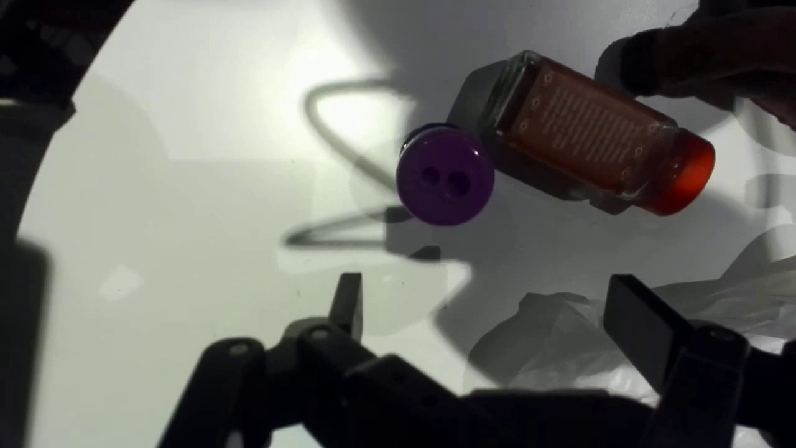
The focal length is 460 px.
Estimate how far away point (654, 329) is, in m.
0.130
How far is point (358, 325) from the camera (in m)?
0.141
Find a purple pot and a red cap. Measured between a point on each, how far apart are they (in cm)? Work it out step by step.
Purple pot: pixel (445, 175), depth ≈ 20.5 cm
Red cap: pixel (681, 173), depth ≈ 21.7 cm
Gap across the image ≈ 11.3 cm
Depth gap = 21.7 - 20.5 = 1.2 cm
Straight-line distance = √(gap across the image² + depth gap²) = √(11.3² + 1.2²) = 11.4 cm
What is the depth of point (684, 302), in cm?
28.0
